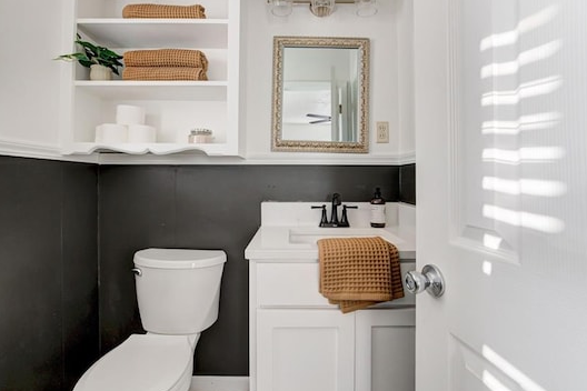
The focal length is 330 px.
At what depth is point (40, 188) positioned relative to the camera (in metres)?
1.27

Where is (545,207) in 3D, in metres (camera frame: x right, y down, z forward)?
(0.33, 0.01, 0.45)

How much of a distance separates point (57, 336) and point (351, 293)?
1.24 metres

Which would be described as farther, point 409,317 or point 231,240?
point 231,240

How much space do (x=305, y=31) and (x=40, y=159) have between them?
134 centimetres

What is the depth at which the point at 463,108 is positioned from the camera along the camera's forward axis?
1.98ft

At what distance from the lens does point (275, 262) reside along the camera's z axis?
1.23 metres

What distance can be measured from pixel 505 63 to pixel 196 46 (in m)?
1.48

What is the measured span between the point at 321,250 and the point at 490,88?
80cm

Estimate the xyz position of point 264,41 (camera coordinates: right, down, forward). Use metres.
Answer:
(-0.16, -0.80, 1.69)

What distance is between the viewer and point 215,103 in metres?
1.70

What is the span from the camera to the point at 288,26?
66.6 inches

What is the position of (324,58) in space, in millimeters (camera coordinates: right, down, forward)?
(156, -711, 1695)

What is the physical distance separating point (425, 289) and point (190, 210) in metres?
1.31

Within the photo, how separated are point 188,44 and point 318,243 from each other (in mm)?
1171

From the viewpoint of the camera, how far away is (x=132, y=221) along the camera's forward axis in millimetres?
1722

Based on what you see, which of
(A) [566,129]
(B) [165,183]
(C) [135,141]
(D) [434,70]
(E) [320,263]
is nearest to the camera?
(A) [566,129]

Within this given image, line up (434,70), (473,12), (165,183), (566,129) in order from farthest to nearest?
(165,183)
(434,70)
(473,12)
(566,129)

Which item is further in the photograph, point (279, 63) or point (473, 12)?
point (279, 63)

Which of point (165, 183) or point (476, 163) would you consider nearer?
point (476, 163)

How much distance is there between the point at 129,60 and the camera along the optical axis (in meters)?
1.45

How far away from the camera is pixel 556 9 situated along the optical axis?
16.3 inches

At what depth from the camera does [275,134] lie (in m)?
1.70
